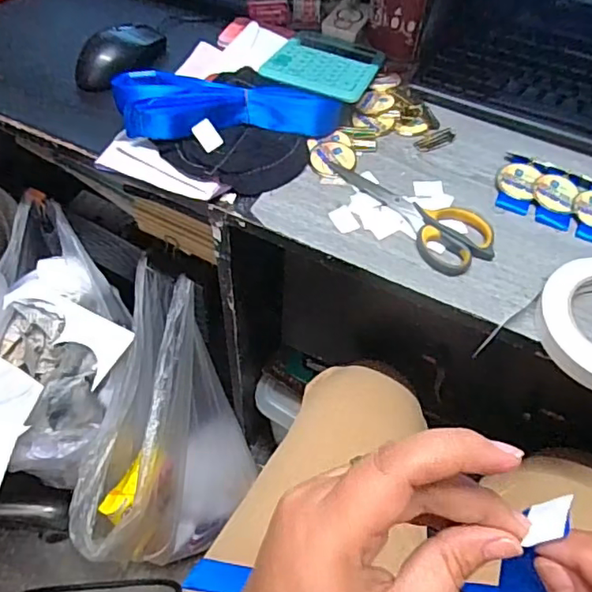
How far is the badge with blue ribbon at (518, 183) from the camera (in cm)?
51.9
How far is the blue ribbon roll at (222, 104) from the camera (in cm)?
53.5
